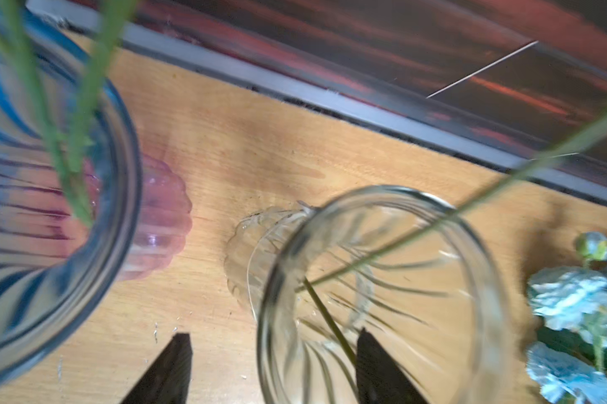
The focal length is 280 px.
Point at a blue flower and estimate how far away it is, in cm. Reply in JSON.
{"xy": [560, 372], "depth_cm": 32.5}
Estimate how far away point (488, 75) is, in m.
0.26
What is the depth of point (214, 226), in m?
0.30
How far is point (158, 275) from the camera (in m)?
0.28
